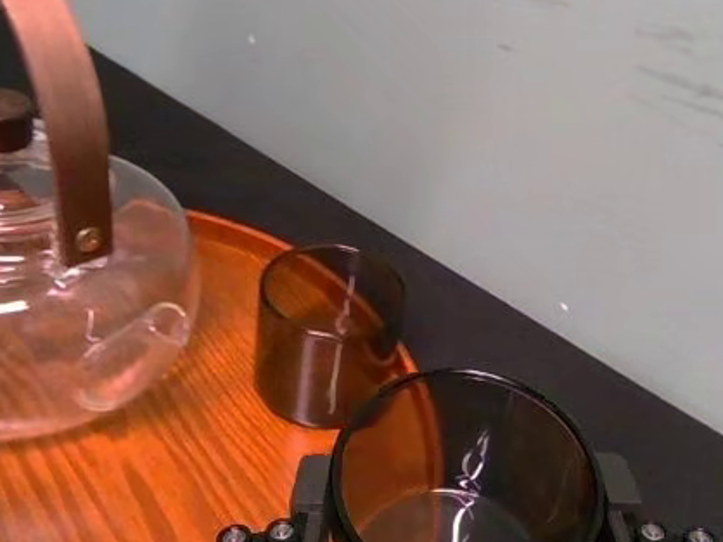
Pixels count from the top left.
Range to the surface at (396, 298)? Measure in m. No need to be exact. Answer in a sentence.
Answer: The surface at (396, 298) is at a depth of 0.31 metres.
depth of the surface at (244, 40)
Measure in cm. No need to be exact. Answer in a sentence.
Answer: The z-distance from the camera to the surface at (244, 40) is 53 centimetres.
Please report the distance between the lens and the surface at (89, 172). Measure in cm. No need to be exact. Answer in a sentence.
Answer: The camera is separated from the surface at (89, 172) by 24 centimetres.
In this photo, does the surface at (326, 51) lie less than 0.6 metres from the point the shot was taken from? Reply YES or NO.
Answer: YES
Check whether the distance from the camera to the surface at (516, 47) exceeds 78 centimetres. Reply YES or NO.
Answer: NO
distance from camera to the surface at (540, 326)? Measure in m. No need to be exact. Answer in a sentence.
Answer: Looking through the camera, the surface at (540, 326) is about 0.41 metres away.
